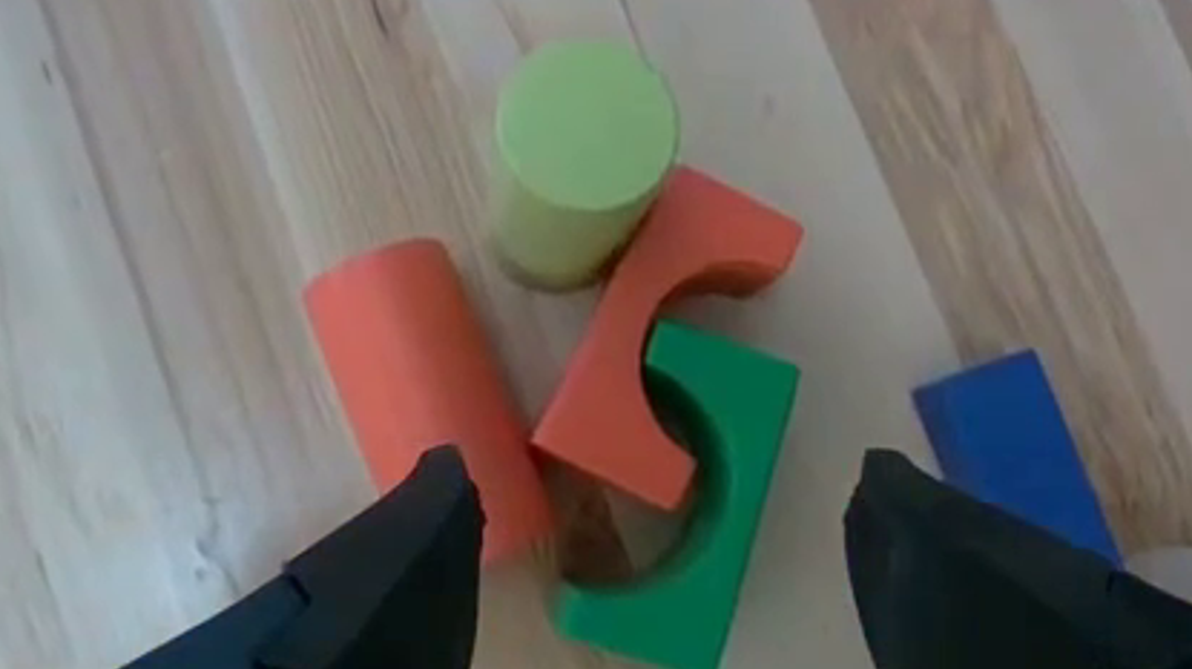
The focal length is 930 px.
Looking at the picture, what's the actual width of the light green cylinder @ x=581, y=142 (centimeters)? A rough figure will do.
3
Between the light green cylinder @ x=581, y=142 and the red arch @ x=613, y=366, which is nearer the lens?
light green cylinder
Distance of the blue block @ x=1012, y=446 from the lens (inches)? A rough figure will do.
8
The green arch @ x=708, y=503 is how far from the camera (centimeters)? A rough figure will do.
18
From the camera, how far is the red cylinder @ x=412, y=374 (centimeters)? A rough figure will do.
17
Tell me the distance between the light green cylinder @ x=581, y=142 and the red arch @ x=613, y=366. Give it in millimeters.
44
